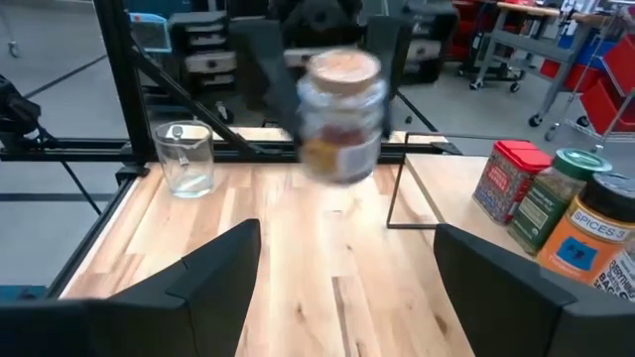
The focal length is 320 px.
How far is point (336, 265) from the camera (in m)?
0.500
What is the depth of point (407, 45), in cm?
19.9
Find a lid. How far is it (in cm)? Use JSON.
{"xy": [576, 163], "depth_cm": 28.8}
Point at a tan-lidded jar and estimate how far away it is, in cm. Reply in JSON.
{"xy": [342, 87], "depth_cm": 13.2}
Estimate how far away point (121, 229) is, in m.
0.528
